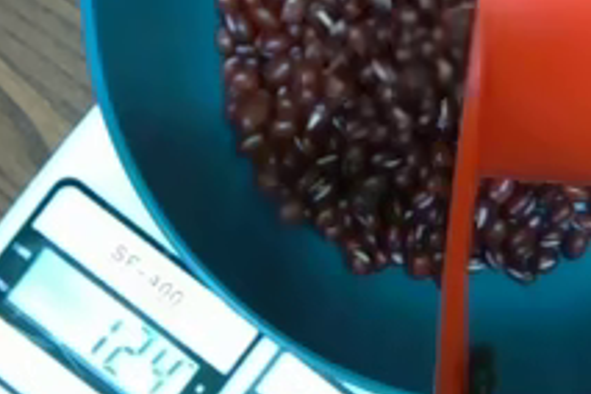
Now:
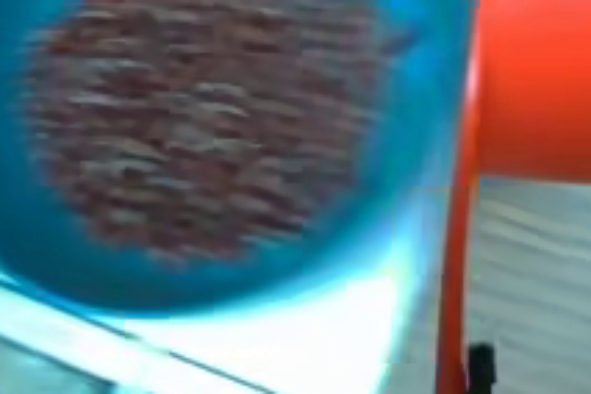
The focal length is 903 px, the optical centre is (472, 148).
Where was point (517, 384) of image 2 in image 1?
out of view
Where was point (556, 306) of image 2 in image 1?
out of view
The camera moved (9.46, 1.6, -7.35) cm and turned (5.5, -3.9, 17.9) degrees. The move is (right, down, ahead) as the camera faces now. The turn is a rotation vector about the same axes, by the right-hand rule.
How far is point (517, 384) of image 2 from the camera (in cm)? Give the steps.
Same point in image 1: out of view, so can't triangulate
Depth by eye ≈ 32.5 cm
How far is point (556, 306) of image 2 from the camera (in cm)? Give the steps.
Same point in image 1: out of view, so can't triangulate
Depth by eye ≈ 33.1 cm
